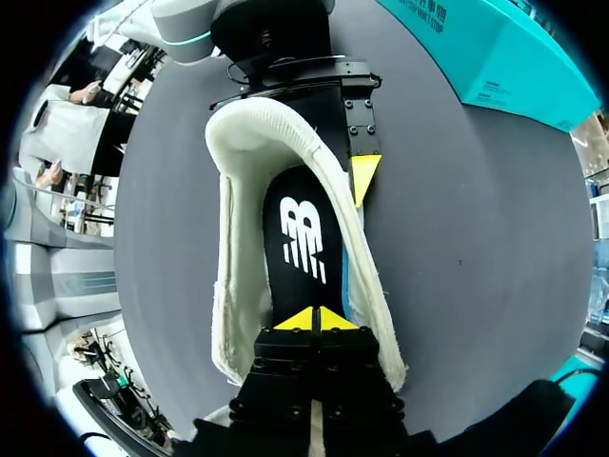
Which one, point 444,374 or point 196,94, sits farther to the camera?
point 196,94

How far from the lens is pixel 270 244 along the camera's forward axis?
0.137m

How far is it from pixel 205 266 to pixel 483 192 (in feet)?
0.994

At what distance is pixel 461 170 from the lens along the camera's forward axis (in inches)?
5.77

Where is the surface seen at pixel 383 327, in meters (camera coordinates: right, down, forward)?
(0.030, 0.043, 0.081)

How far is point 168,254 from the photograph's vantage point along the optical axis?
8.52 inches

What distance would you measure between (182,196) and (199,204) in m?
0.040

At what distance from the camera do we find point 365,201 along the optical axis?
0.166 m

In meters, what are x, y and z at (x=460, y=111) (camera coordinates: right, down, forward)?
(0.156, -0.135, 0.146)

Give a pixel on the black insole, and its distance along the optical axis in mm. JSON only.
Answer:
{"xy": [304, 239], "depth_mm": 134}

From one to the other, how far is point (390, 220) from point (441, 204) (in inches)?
1.98

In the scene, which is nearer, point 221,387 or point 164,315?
point 221,387

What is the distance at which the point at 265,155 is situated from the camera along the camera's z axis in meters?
0.103

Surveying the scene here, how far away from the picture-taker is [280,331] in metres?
0.083

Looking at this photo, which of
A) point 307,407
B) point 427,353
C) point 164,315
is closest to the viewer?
point 307,407

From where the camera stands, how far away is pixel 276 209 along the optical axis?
13.5cm

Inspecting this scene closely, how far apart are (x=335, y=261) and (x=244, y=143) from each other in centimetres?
9.2

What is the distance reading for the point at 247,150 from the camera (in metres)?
0.090
